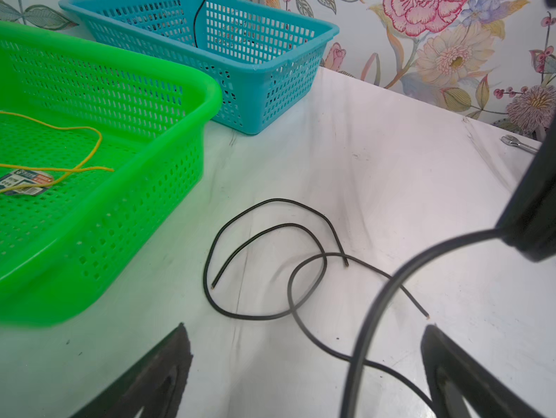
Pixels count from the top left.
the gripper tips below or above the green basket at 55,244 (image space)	Below.
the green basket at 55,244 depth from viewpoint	0.115 meters.
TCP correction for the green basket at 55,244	Left 0.123 meters and up 0.020 meters.
